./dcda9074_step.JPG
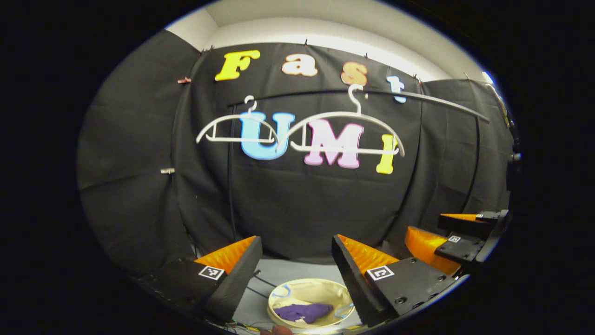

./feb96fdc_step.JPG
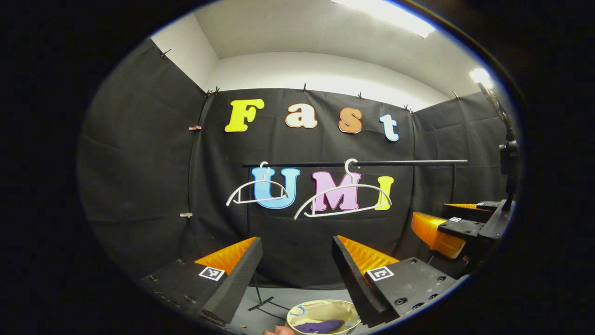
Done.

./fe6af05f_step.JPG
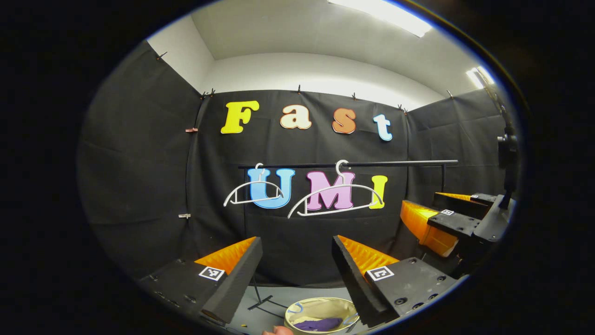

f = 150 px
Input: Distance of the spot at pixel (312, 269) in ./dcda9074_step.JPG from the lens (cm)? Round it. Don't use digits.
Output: ninety-four centimetres
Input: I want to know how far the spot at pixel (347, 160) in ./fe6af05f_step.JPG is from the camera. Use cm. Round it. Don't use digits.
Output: one hundred seven centimetres
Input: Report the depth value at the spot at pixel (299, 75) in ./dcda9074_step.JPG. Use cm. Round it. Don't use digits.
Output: seventy-six centimetres
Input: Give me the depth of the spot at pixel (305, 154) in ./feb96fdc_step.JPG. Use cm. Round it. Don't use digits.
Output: one hundred two centimetres
